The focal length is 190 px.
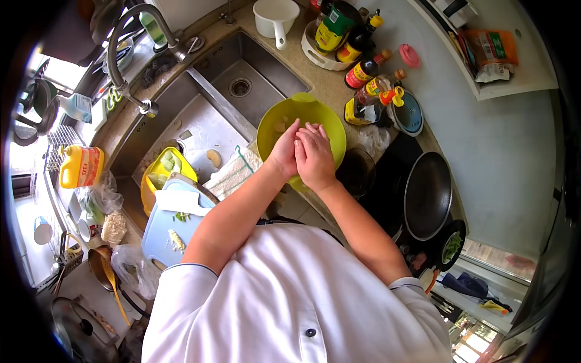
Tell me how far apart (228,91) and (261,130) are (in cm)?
42.3

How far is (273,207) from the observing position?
1.28 meters

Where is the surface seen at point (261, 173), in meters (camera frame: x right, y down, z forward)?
(-0.069, -0.011, 0.385)

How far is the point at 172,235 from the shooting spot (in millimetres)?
485

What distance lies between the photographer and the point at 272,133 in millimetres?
520

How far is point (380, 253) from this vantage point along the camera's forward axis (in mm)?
329

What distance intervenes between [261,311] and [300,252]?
145mm

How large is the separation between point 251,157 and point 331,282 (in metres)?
0.41

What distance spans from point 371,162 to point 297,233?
0.35 meters

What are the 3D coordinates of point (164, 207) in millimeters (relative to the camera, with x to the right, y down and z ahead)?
(-409, 89, 480)

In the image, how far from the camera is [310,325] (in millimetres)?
166

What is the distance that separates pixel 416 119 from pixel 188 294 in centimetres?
81.8

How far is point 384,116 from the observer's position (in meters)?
0.59

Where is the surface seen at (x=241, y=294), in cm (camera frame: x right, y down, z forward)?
(-6.8, 15.2, 20.3)

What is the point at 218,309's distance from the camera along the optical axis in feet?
0.56

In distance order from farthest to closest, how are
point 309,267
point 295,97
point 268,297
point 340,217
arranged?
point 295,97, point 340,217, point 309,267, point 268,297

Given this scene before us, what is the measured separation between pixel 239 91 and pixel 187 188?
538 millimetres

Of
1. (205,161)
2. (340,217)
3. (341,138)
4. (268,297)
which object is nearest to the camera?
(268,297)

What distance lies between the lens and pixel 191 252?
0.897ft

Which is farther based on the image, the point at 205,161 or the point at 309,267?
the point at 205,161

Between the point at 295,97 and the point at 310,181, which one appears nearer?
the point at 310,181

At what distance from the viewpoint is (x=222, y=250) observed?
11.99 inches
